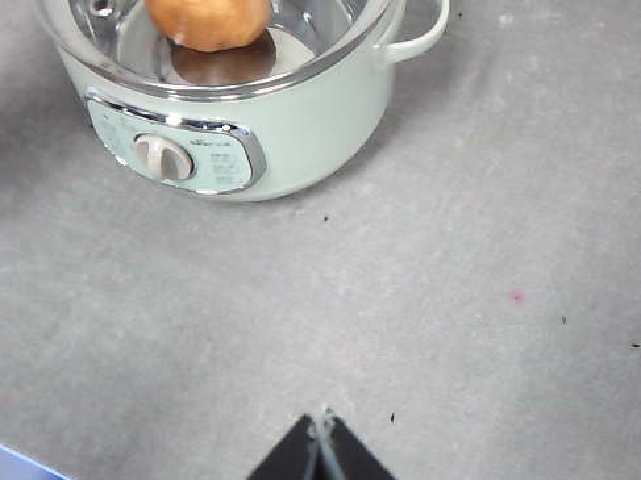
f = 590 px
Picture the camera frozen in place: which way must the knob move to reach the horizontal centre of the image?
Right
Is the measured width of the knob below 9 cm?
Yes
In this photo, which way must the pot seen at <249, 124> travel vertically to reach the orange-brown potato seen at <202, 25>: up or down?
Up
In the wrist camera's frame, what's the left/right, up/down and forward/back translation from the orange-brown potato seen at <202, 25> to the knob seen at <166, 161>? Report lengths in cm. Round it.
Left by 2 cm; down by 10 cm; back by 2 cm
